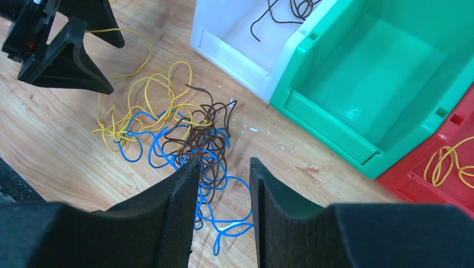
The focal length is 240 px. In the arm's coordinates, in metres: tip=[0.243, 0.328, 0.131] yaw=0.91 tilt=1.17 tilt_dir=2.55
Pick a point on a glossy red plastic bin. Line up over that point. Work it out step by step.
Glossy red plastic bin: pixel (402, 181)
Going straight down, the gripper lands at: (247, 182)
Gap right in the picture ~ 0.133 m
Gap up in the picture ~ -0.004 m
Picture right, in the arm's axes = (cos(yaw), sin(yaw)) = (cos(0.91), sin(0.91)) = (0.614, 0.790)
Picture up, in the arm's axes = (-sin(yaw), cos(yaw)) = (-0.790, 0.614)
Move = gap right * picture right + gap up * picture up = 0.133 * (0.614, 0.790) + (-0.004) * (-0.790, 0.614) = (0.085, 0.103) m
Target = tip + move = (0.243, 0.328) + (0.085, 0.103) = (0.328, 0.431) m
Distance to move = sqrt(0.085**2 + 0.103**2) = 0.134 m
Lined up before moving (within 0.02 m)? 0.134 >= 0.02, so no
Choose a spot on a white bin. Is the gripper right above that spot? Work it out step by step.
White bin: pixel (226, 30)
Going straight down, the gripper lands at: (247, 182)
Gap right in the picture ~ -0.023 m
Gap up in the picture ~ 0.187 m
Picture right, in the arm's axes = (cos(yaw), sin(yaw)) = (cos(0.91), sin(0.91)) = (0.614, 0.790)
Picture up, in the arm's axes = (-sin(yaw), cos(yaw)) = (-0.790, 0.614)
Move = gap right * picture right + gap up * picture up = -0.023 * (0.614, 0.790) + 0.187 * (-0.790, 0.614) = (-0.162, 0.097) m
Target = tip + move = (0.243, 0.328) + (-0.162, 0.097) = (0.081, 0.425) m
Distance to move = sqrt((-0.162)**2 + 0.097**2) = 0.189 m
Lined up (within 0.02 m)? 0.189 >= 0.02, so no
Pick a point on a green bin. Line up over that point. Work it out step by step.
Green bin: pixel (377, 77)
Going straight down, the gripper lands at: (247, 182)
Gap right in the picture ~ 0.147 m
Gap up in the picture ~ 0.113 m
Picture right, in the arm's axes = (cos(yaw), sin(yaw)) = (cos(0.91), sin(0.91)) = (0.614, 0.790)
Picture up, in the arm's axes = (-sin(yaw), cos(yaw)) = (-0.790, 0.614)
Move = gap right * picture right + gap up * picture up = 0.147 * (0.614, 0.790) + 0.113 * (-0.790, 0.614) = (0.001, 0.186) m
Target = tip + move = (0.243, 0.328) + (0.001, 0.186) = (0.244, 0.514) m
Distance to move = sqrt(0.001**2 + 0.186**2) = 0.186 m
Lined up before moving (within 0.02 m)? 0.186 >= 0.02, so no
